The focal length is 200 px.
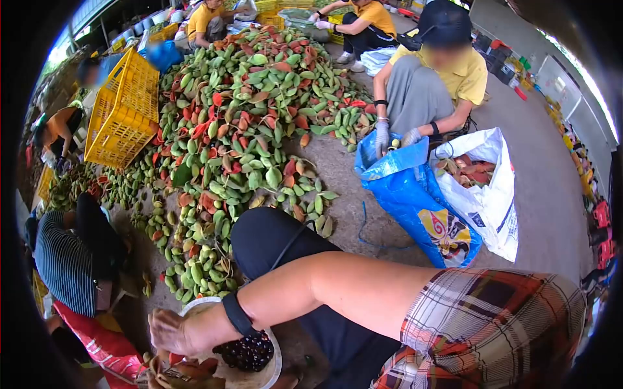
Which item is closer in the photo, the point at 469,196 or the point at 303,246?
the point at 303,246

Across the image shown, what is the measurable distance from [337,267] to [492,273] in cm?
16.7

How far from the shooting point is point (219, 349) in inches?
18.52

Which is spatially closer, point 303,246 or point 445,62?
point 303,246

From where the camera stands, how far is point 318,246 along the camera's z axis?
1.089 feet

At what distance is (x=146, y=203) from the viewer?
747 millimetres

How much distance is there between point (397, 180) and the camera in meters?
0.681

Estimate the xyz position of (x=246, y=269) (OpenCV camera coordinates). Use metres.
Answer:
(-0.125, 0.124, 0.304)

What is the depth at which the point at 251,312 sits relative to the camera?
21.1 cm

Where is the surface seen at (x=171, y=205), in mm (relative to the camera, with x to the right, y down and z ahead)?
(-731, 50, 781)

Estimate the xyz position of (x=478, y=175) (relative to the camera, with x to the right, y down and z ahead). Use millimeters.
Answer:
(723, -90, 702)

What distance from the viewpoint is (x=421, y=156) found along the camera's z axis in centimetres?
68.0

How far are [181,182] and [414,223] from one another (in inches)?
39.55

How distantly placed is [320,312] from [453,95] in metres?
0.922

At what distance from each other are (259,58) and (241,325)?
0.985m

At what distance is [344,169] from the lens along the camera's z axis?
94.6 cm

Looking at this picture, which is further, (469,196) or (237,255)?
(469,196)

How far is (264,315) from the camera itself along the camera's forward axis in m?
0.210

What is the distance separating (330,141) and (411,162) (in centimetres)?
48.2

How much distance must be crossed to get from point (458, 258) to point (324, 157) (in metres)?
0.806

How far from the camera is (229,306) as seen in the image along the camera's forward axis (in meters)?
0.213
